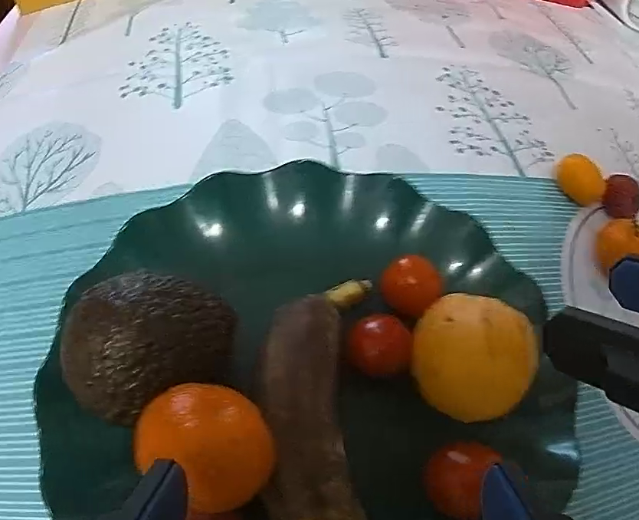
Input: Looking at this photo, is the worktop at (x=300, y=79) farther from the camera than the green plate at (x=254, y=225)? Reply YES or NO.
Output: YES
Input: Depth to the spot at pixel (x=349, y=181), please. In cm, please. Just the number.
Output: 24.6
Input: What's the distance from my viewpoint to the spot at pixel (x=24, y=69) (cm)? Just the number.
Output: 34.0
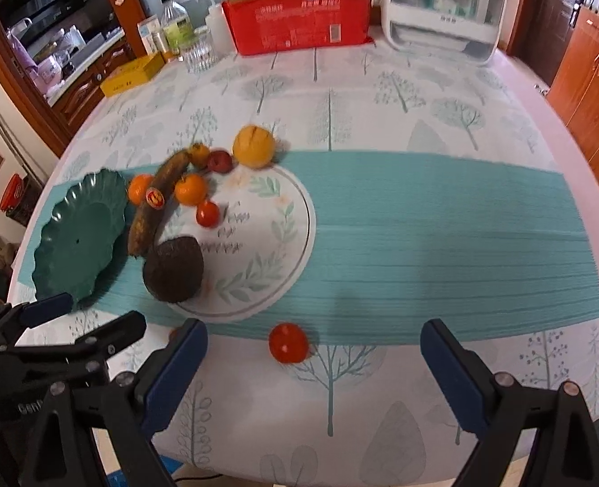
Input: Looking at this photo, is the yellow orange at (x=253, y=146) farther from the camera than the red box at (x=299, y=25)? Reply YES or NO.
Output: NO
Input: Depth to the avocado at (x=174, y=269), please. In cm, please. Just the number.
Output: 22.9
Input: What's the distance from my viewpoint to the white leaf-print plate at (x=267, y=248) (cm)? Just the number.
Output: 28.1
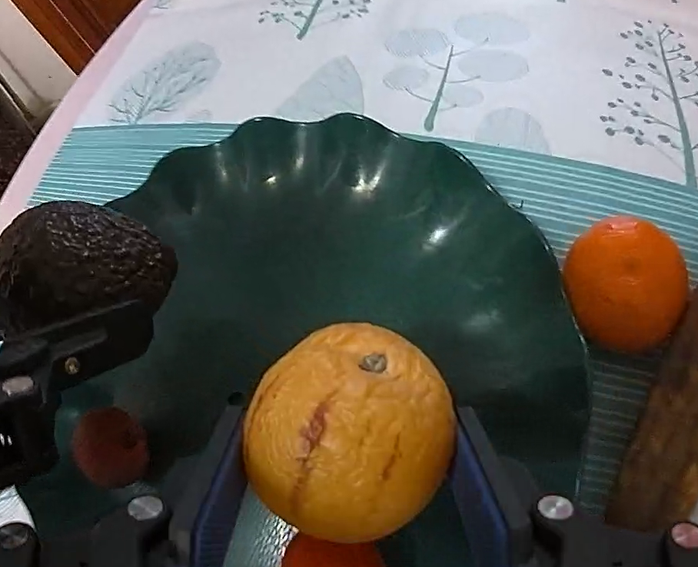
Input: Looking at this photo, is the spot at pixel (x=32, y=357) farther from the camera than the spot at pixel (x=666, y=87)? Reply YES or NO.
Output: NO
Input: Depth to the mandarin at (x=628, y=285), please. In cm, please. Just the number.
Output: 12.6
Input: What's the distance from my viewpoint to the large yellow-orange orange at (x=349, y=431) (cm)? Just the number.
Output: 9.6
